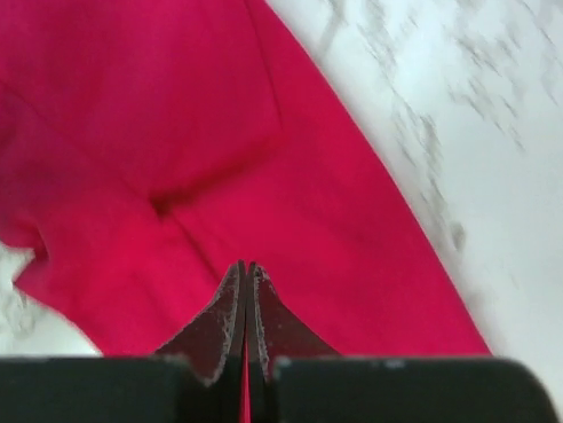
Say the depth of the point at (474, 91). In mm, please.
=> 269 millimetres.
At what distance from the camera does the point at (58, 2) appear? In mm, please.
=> 271 millimetres.
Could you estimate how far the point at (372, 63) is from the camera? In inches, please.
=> 10.6 inches.
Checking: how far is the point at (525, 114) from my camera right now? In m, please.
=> 0.268 metres.
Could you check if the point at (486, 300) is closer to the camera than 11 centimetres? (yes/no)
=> No.
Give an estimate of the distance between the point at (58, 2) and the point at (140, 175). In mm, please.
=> 123 millimetres.
